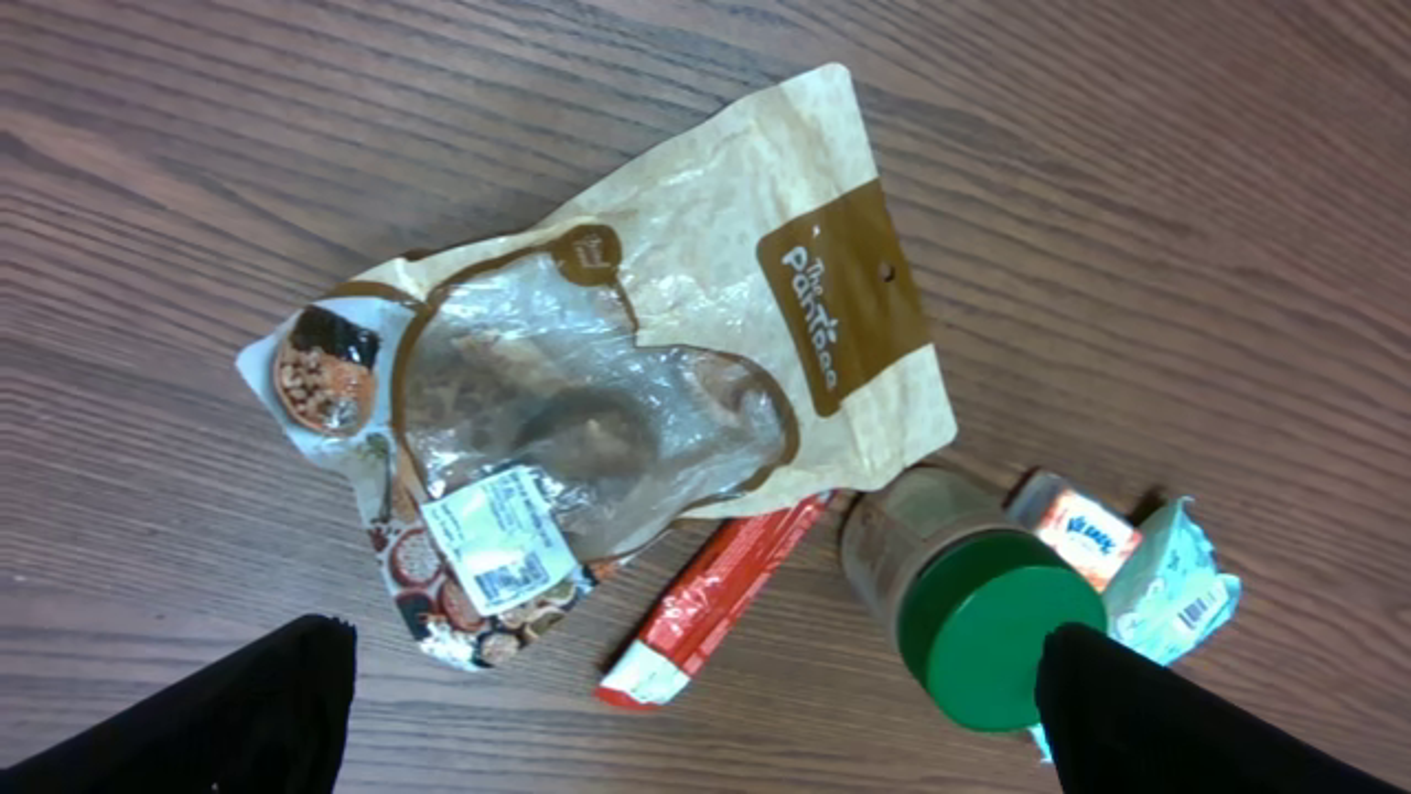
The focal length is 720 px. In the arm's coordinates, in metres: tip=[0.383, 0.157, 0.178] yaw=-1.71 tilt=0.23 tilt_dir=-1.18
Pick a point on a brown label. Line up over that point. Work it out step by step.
Brown label: at (830, 254)
Where the gripper would land: (606, 353)
Error right in the image ≈ 0.080 m
Error up in the image ≈ 0.031 m
Image right, in the arm's axes = (cos(yaw), sin(yaw)) = (cos(-1.71), sin(-1.71)) = (-0.139, -0.990)
Image up, in the arm's axes = (-sin(yaw), cos(yaw)) = (0.990, -0.139)
Move = error right × image right + error up × image up = 0.080 × (-0.139, -0.990) + 0.031 × (0.990, -0.139) = (0.020, -0.084) m
New position = tip + move = (0.383, 0.157) + (0.020, -0.084) = (0.403, 0.073) m
Length of the move = √(0.020² + (-0.084)²) = 0.086 m
Lined up already (within 0.02 m)? 0.086 ≥ 0.02, so no
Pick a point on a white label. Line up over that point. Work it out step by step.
White label: at (492, 526)
Where the gripper would land: (606, 353)
Error right in the image ≈ -0.042 m
Error up in the image ≈ -0.057 m
Image right, in the arm's axes = (cos(yaw), sin(yaw)) = (cos(-1.71), sin(-1.71)) = (-0.139, -0.990)
Image up, in the arm's axes = (-sin(yaw), cos(yaw)) = (0.990, -0.139)
Move = error right × image right + error up × image up = -0.042 × (-0.139, -0.990) + (-0.057) × (0.990, -0.139) = (-0.051, 0.050) m
New position = tip + move = (0.383, 0.157) + (-0.051, 0.050) = (0.332, 0.207) m
Length of the move = √((-0.051)² + 0.050²) = 0.071 m
Lined up already (within 0.02 m)? 0.071 ≥ 0.02, so no
